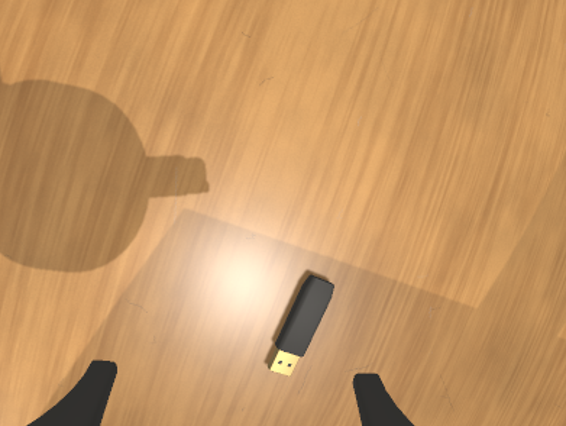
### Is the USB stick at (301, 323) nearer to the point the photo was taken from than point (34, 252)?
nope

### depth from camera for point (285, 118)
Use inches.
8.7 inches

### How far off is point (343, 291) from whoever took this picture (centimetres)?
24.1 centimetres

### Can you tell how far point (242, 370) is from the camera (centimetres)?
23.2 centimetres

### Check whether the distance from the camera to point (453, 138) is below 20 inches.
yep

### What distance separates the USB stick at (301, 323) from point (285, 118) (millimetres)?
96 millimetres

